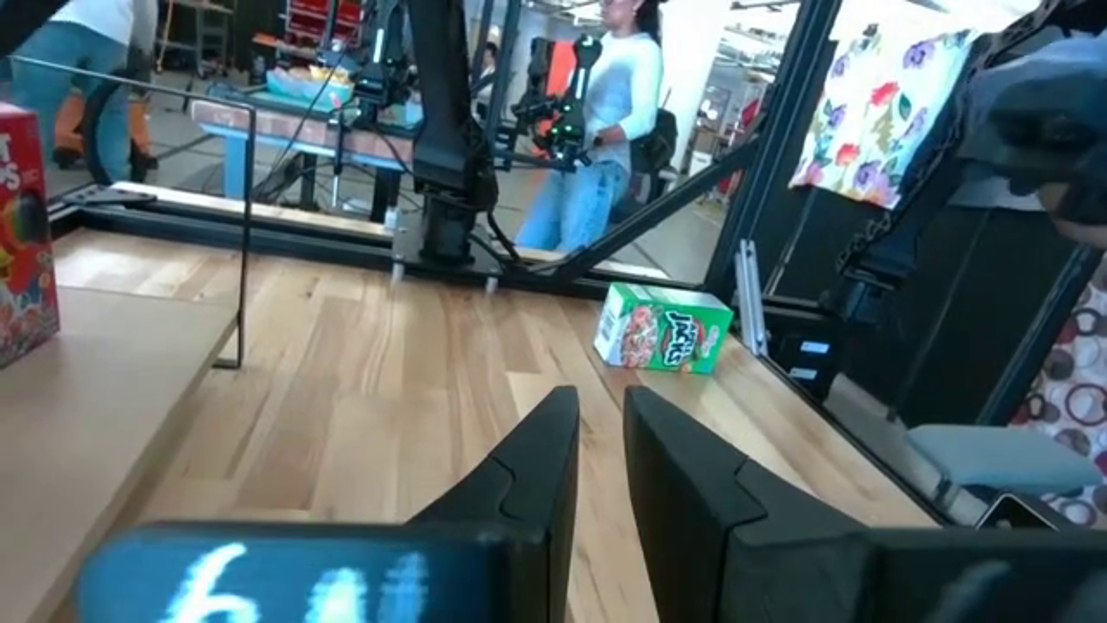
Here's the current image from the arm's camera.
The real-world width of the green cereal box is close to 7.9 centimeters.
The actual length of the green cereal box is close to 12.8 centimeters.
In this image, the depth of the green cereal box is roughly 54.4 centimeters.
